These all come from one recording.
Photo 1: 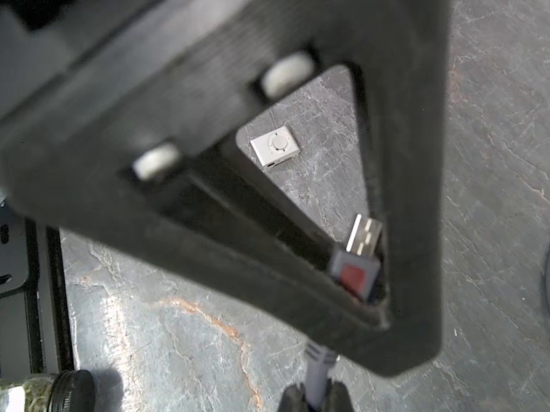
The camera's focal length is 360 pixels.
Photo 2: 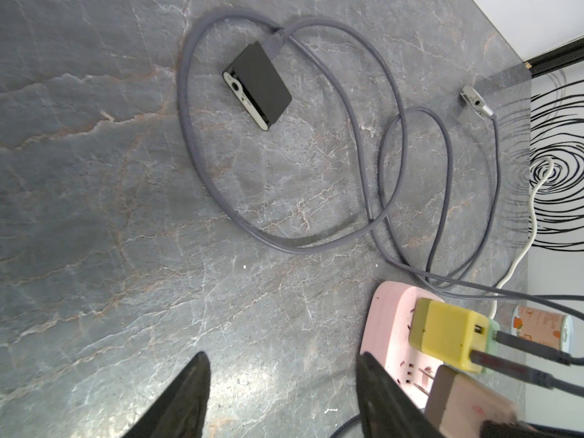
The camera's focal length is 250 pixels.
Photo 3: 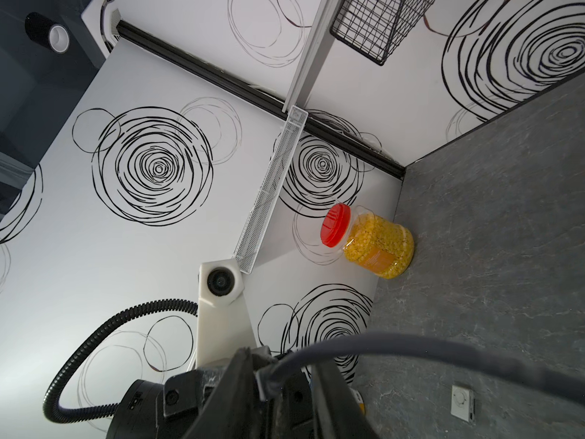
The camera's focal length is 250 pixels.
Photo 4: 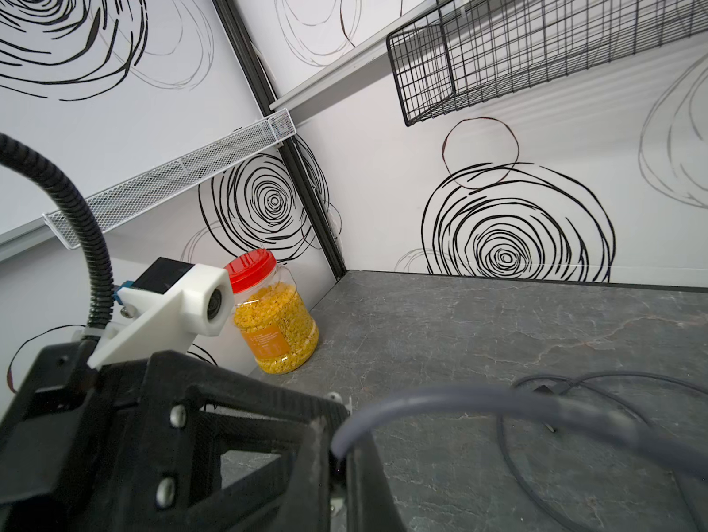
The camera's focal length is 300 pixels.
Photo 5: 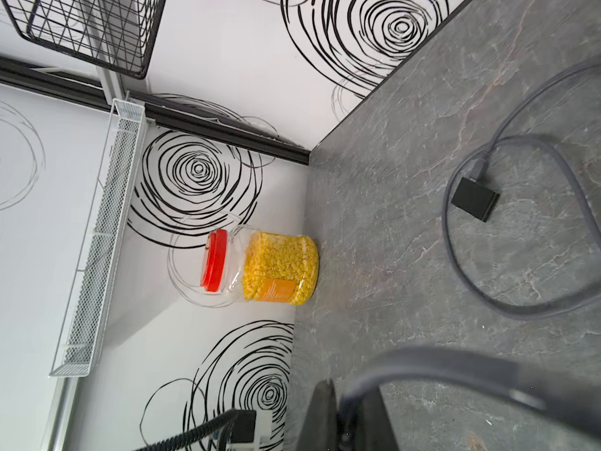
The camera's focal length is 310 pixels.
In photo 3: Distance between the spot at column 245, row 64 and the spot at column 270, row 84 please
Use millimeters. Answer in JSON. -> {"value_mm": 85}
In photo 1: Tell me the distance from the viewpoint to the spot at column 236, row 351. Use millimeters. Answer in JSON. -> {"value_mm": 292}
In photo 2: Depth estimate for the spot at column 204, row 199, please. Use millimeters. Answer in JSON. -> {"value_mm": 147}
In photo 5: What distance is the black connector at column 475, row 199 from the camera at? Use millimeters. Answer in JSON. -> {"value_mm": 275}
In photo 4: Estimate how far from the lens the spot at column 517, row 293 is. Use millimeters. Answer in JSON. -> {"value_mm": 515}
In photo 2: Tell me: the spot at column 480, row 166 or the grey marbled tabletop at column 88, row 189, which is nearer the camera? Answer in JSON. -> {"value": "grey marbled tabletop at column 88, row 189"}
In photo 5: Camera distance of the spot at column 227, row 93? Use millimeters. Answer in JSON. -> {"value_mm": 688}
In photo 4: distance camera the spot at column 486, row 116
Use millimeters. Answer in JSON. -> {"value_mm": 482}
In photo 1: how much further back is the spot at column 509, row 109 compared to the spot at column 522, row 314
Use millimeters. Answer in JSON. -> {"value_mm": 72}
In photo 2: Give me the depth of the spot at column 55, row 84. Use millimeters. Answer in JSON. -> {"value_mm": 109}
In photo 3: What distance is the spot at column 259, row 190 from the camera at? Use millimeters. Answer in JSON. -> {"value_mm": 670}
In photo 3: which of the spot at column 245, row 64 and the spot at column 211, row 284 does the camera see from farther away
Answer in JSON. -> {"value": "spot at column 245, row 64"}
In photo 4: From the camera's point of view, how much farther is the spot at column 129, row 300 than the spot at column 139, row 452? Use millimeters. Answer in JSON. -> {"value_mm": 66}
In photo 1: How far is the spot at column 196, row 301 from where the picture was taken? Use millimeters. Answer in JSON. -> {"value_mm": 307}
